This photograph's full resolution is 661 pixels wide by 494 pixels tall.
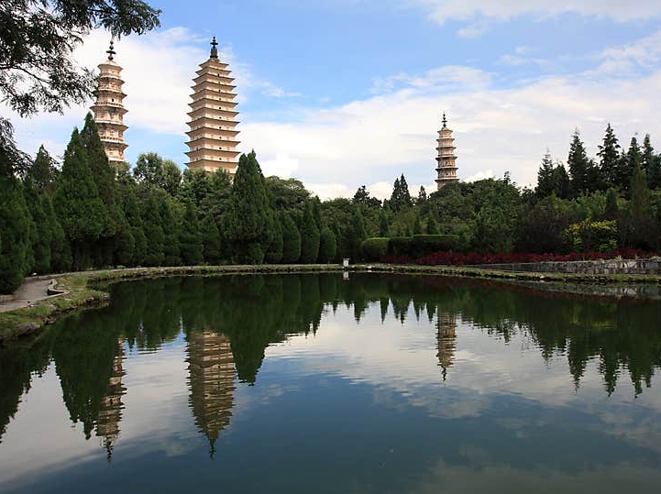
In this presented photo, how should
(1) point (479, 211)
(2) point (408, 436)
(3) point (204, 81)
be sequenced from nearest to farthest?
(2) point (408, 436) < (1) point (479, 211) < (3) point (204, 81)

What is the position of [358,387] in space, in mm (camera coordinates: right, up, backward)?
(309, -1573, -6671)

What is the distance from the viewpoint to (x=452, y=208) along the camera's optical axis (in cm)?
5266

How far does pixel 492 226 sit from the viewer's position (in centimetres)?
3166

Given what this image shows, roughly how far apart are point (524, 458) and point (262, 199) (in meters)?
32.8

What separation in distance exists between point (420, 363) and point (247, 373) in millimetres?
2258

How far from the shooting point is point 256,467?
4251 mm

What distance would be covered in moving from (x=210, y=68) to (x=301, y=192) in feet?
63.9

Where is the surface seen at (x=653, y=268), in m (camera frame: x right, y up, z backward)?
(11.88, -0.77, -21.56)

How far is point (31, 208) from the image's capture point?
22.6m

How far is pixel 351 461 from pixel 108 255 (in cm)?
2878

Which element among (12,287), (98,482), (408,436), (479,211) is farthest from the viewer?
(479,211)

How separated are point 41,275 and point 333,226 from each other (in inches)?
872

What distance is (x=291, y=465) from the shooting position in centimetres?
430

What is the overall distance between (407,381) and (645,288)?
1494cm

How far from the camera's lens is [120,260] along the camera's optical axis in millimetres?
32149

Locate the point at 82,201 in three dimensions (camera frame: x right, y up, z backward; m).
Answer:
(-11.03, 2.03, -27.23)

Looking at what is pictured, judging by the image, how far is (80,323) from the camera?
12.0 meters

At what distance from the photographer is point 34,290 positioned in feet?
57.1

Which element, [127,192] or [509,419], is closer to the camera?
[509,419]

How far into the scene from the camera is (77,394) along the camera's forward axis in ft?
21.4

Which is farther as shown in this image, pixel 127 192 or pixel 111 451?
pixel 127 192

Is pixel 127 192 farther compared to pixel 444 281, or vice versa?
pixel 127 192
